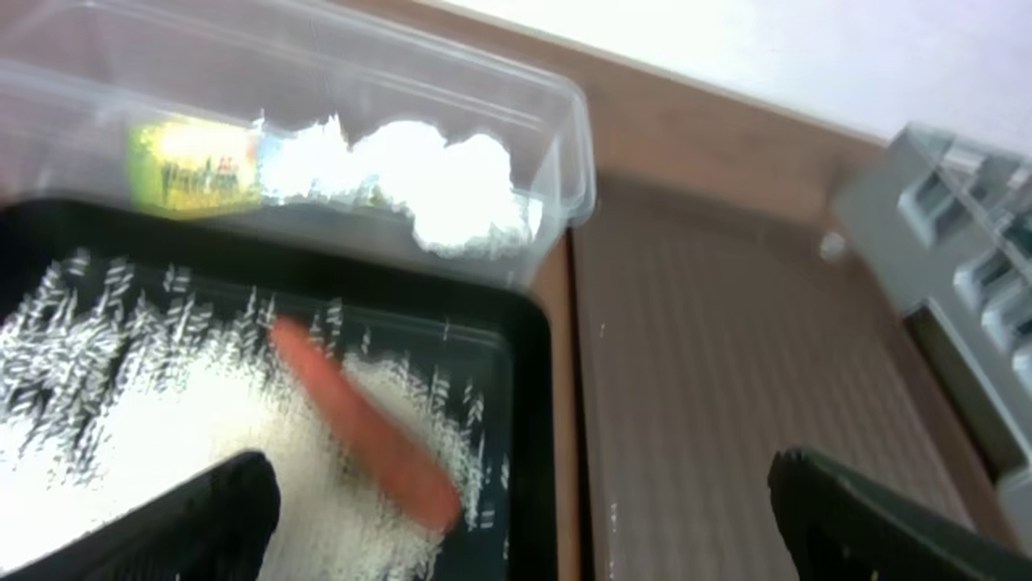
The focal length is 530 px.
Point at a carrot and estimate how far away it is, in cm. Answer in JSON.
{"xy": [410, 476], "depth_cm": 23.2}
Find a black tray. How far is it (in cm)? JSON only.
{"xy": [471, 328], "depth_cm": 32.0}
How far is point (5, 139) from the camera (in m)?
0.245
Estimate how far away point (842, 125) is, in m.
0.696
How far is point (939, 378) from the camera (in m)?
0.428
